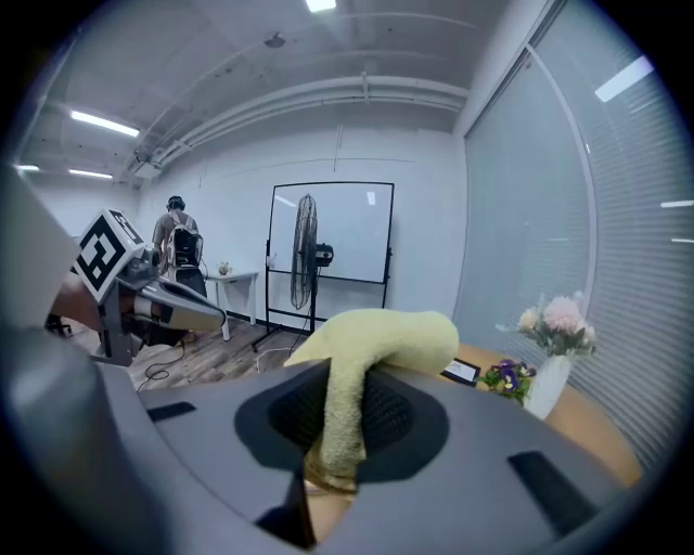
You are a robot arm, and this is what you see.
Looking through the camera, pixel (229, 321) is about 202 centimetres away.
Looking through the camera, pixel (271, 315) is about 205 centimetres away.
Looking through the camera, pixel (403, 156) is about 154 centimetres away.
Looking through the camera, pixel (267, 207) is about 185 centimetres away.
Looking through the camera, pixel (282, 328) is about 203 centimetres away.
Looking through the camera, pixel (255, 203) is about 187 centimetres away.
